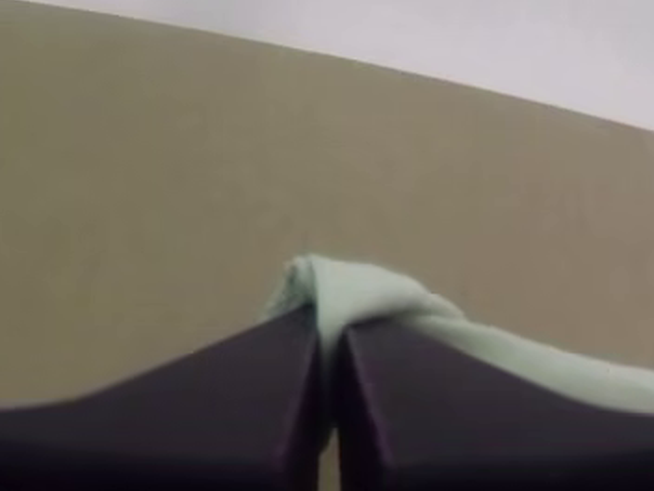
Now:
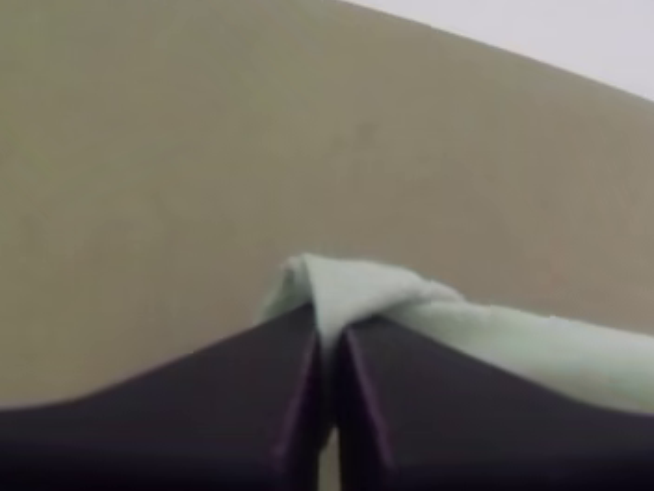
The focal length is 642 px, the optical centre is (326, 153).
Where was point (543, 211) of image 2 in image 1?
[421, 153]
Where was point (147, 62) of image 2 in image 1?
[191, 83]
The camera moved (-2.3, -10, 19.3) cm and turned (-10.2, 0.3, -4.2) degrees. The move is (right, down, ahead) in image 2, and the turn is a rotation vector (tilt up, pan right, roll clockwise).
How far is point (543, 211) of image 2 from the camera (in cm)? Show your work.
Match in image 1: (421, 153)
Lens distortion: too large to triangulate
Estimated depth: about 25.8 cm
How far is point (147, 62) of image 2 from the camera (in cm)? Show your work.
Match in image 1: (191, 83)
Lens distortion: small
With the camera's turn undone = (191, 83) rotated by (10.2, -0.3, 4.2) degrees = (192, -47)
Shift in y = -47 - 62 = -109 px
Pixels from centre = -47 - 153 = -200 px
Depth = (focal length * move down - pixels from centre * move ahead) / shift = (642 * (-10) - (-200) * 19.3) / (-109) = (-6420 - (-3860)) / (-109) = -2560 / (-109) = 23.5 cm
